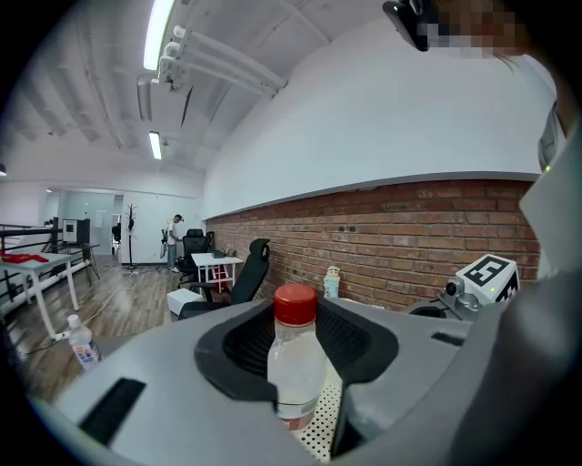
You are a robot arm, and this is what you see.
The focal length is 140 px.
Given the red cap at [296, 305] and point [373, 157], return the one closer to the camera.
The red cap at [296, 305].

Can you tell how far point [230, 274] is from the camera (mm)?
Roughly 1830 millimetres.

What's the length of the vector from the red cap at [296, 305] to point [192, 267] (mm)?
Roughly 2895 millimetres.

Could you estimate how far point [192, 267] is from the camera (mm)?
Roughly 2220 millimetres.

